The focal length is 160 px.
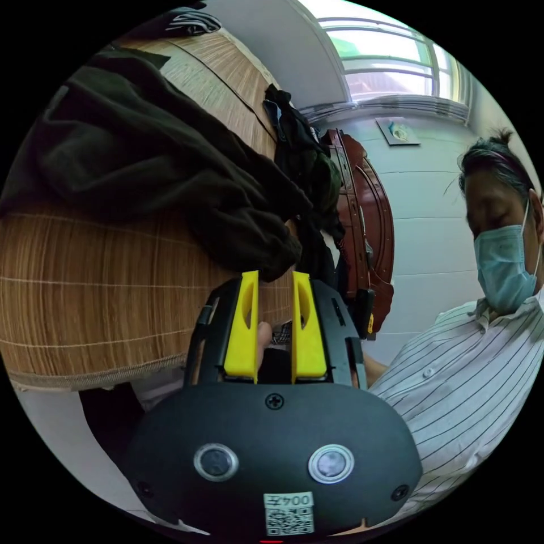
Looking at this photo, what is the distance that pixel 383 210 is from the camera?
4.687 feet

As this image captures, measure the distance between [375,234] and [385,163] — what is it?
1.054m

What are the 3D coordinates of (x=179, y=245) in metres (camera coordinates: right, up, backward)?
(-0.158, 0.053, -0.231)

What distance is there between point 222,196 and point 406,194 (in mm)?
2112

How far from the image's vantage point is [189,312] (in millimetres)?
242

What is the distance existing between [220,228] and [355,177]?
2016 millimetres

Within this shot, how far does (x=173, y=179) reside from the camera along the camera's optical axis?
0.150m

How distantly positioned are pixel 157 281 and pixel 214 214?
5.23 inches

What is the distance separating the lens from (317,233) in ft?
2.213

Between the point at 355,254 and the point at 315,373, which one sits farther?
the point at 355,254

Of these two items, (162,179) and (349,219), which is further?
(349,219)

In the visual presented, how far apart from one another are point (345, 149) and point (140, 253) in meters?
2.404

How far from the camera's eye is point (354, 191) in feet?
4.737

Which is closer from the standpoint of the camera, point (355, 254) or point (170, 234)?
point (170, 234)

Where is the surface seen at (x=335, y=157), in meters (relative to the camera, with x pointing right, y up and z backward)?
(0.714, 1.430, -1.500)

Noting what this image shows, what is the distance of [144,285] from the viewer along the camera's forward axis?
0.178 m

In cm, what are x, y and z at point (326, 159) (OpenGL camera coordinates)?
(24.2, 55.9, -61.2)

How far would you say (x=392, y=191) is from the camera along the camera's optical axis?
1406mm

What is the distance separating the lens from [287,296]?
0.570 metres

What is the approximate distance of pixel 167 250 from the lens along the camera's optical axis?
21.2 cm

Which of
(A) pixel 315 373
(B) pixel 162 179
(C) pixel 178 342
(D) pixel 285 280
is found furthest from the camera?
(D) pixel 285 280

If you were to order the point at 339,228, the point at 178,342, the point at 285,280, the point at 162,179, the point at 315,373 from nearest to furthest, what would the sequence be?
the point at 315,373 < the point at 162,179 < the point at 178,342 < the point at 285,280 < the point at 339,228

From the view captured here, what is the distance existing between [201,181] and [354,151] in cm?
233.1
